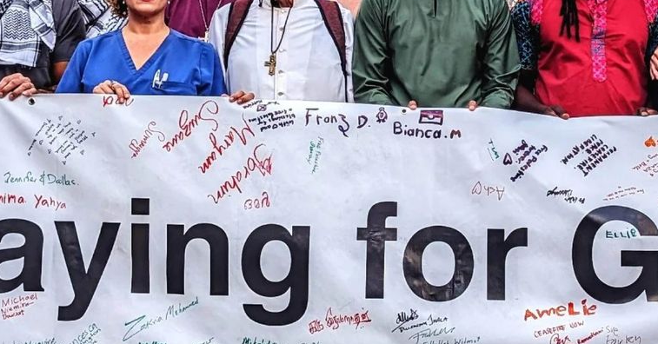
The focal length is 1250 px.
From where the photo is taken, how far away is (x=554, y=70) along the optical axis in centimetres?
507

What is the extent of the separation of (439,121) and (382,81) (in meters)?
0.31

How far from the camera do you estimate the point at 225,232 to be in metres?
4.80

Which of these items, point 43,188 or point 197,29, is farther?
point 197,29

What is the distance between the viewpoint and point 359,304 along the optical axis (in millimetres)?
4760

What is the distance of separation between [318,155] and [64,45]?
1.26 metres

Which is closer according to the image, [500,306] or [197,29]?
[500,306]

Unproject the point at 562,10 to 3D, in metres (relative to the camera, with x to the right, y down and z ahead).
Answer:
(0.95, -0.66, 5.08)

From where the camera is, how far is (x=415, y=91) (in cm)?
501

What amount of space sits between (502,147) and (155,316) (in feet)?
4.88

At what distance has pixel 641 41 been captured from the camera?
5.03 metres

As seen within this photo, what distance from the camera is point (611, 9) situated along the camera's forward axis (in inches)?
199

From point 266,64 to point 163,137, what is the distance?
25.7 inches

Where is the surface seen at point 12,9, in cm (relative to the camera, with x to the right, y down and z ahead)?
(-131, -67, 516)

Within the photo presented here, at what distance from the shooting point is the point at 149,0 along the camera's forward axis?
5.01 metres

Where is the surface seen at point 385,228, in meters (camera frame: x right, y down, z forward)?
(0.22, 0.22, 4.82)

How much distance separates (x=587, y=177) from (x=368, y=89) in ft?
3.02

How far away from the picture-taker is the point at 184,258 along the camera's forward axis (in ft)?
15.7

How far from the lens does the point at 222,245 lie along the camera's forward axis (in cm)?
479

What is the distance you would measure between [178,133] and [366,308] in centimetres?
99
